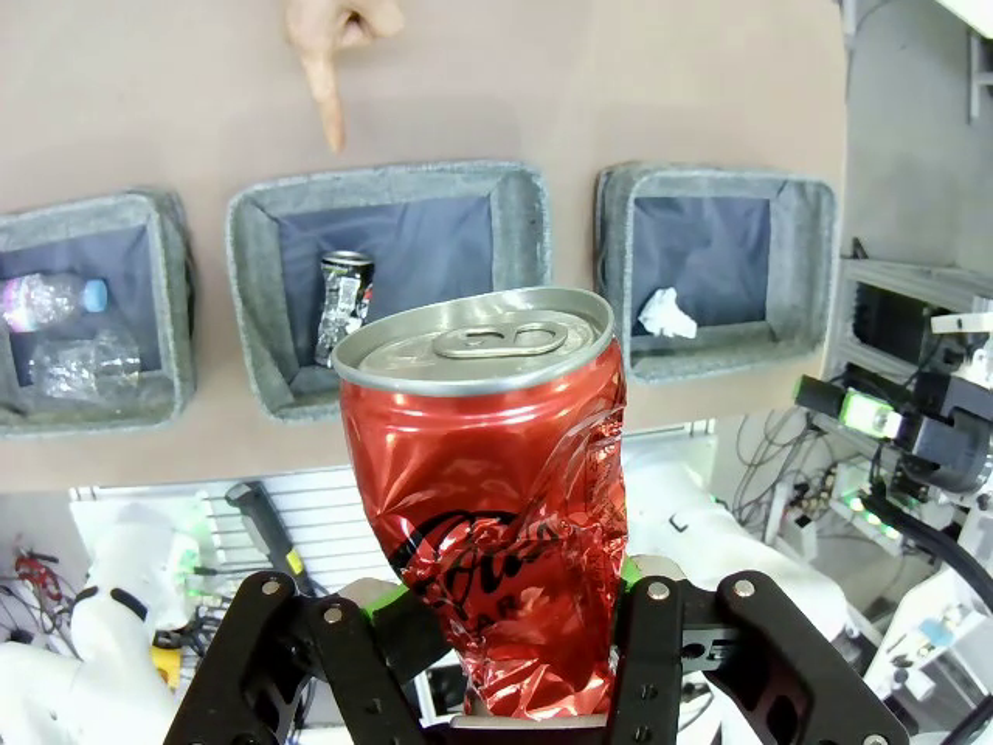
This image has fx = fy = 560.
the wad width (real) - 48 millimetres
the red can at (497, 489) or the black can at (342, 306) in front - The red can
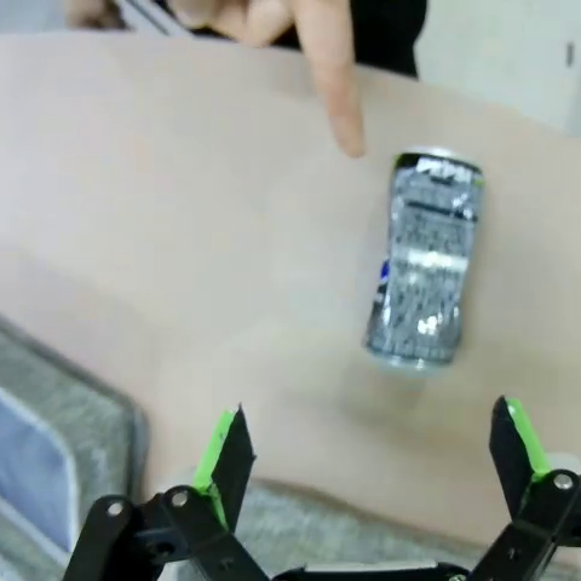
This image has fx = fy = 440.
the can width (real) - 42 millimetres
